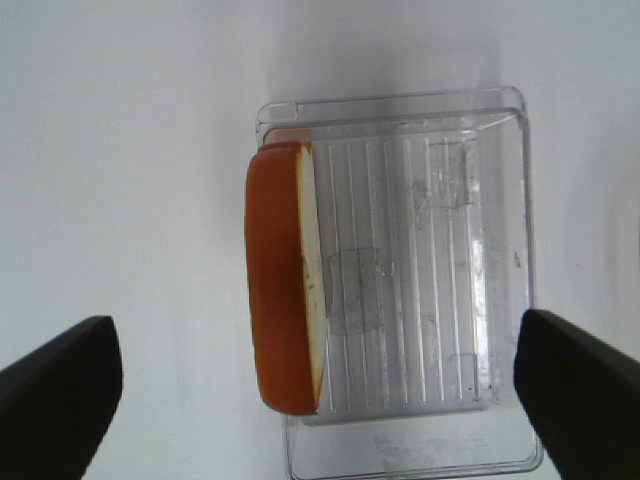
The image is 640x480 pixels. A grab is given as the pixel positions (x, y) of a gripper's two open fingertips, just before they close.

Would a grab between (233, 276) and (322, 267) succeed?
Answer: Yes

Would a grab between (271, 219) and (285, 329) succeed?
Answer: No

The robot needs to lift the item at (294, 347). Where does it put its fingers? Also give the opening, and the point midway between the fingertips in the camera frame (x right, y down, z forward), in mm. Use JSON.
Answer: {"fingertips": [[222, 277], [333, 271]], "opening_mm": 42, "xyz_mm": [-18, 12, 227]}

